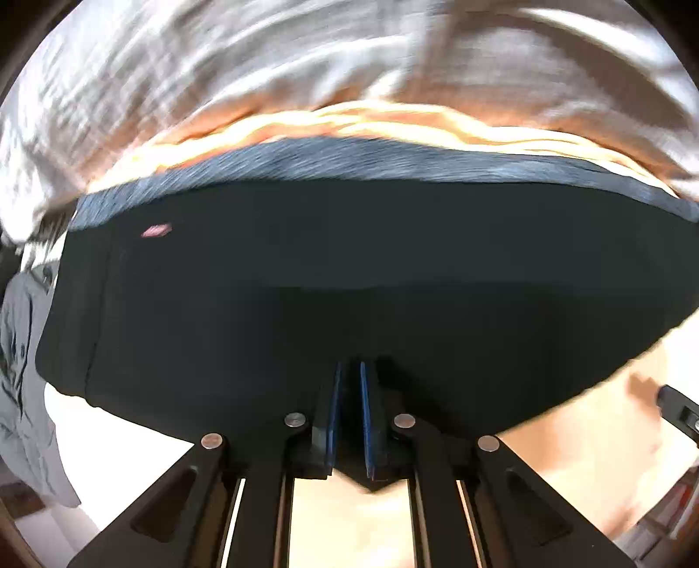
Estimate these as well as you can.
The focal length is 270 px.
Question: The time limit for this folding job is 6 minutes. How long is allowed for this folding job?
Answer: The folding job is allowed 6 minutes.

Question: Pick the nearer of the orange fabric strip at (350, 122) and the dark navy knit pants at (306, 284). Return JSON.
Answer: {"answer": "dark navy knit pants"}

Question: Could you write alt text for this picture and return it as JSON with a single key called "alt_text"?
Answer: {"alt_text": "Black garment with a grey band laid on a pale surface, with a dark two-fingered gripper reaching in from below"}

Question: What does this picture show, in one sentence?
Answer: A dark gripper is positioned over a black piece of clothing with a grey band, spread on a pale surface.

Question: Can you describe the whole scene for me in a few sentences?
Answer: A black garment with a grey band along its upper edge lies across a pale, peach-toned surface. Shiny silver-grey fabric fills the top of the view, and more grey cloth sits at the left. A black gripper with two narrow fingers reaches in from the bottom.

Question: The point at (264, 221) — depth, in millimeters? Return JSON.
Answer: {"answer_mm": 155}

